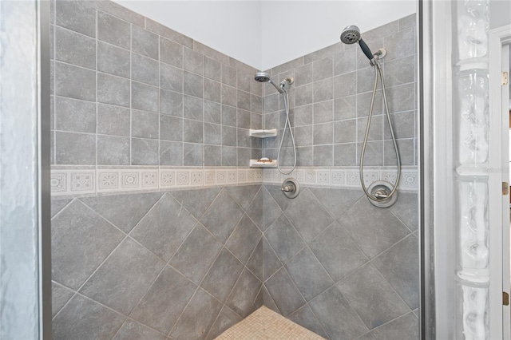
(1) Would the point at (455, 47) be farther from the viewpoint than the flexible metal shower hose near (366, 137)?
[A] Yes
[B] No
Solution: B
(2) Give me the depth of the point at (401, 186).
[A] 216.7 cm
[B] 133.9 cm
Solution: B
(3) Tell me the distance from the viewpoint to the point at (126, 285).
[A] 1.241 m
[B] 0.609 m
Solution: A
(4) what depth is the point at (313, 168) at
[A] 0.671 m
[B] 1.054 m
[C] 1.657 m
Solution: C
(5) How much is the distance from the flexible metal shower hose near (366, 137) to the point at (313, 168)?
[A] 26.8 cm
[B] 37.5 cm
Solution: B
